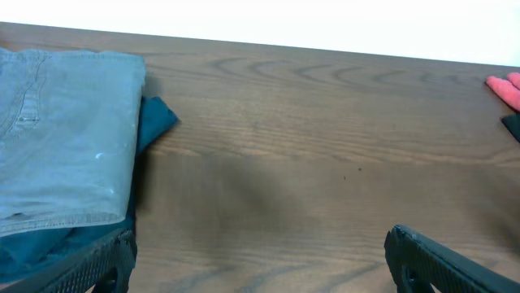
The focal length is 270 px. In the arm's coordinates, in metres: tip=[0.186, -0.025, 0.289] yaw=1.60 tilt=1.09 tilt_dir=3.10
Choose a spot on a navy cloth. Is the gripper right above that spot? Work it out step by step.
Navy cloth: at (33, 249)
Going straight down, the gripper lands: below the image
Offset right in the image ≈ -0.225 m
Offset up in the image ≈ 0.051 m
Image right, in the arm's axes = (cos(yaw), sin(yaw)) = (cos(1.60), sin(1.60)) = (-0.029, 1.000)
Image up, in the arm's axes = (-sin(yaw), cos(yaw)) = (-1.000, -0.029)
Move = offset right × image right + offset up × image up = -0.225 × (-0.029, 1.000) + 0.051 × (-1.000, -0.029) = (-0.044, -0.226) m
Goal = tip + move = (0.186, -0.025) + (-0.044, -0.226) = (0.142, -0.251) m
Distance to move = √((-0.044)² + (-0.226)²) = 0.230 m
Lined up (within 0.02 m)? 0.230 ≥ 0.02, so no
